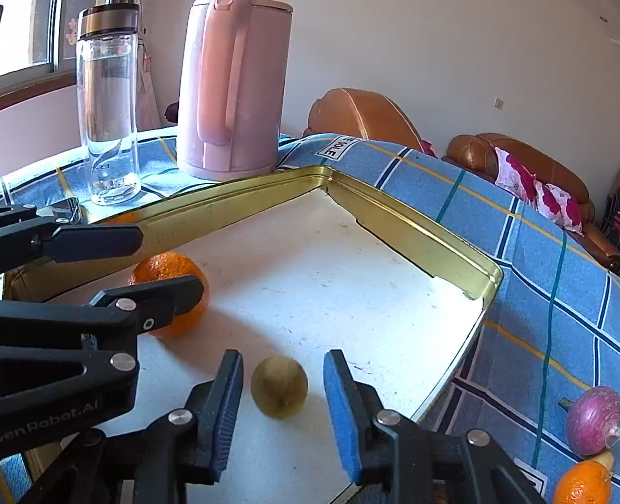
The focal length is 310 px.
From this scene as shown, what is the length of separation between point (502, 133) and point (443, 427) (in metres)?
2.983

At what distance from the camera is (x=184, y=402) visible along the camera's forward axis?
125mm

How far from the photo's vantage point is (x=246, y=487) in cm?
9.7

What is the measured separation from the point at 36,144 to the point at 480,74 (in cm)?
304.9

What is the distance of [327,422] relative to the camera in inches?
5.19

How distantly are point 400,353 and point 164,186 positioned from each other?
0.292m

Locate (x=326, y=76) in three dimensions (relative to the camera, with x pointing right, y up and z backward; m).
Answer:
(0.155, 1.331, -2.059)

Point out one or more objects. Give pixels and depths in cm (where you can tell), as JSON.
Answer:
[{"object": "small brownish fruit", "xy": [279, 386], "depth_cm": 11.9}, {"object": "blue checked cloth", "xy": [527, 260], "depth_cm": 26.9}, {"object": "purple onion", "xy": [593, 419]}]

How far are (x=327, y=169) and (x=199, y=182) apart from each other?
144mm

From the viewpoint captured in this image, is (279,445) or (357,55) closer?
(279,445)

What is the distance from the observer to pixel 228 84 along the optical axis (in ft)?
0.810

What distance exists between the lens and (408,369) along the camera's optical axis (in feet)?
0.548

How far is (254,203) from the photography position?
25.5 cm

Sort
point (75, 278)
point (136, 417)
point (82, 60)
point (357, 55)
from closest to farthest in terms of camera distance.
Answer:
point (136, 417), point (75, 278), point (82, 60), point (357, 55)

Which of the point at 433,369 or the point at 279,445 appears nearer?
the point at 279,445

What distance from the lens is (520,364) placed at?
18.9 centimetres

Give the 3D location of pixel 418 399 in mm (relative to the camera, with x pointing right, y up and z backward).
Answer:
(63, -80, -150)

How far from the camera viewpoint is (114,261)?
0.178m
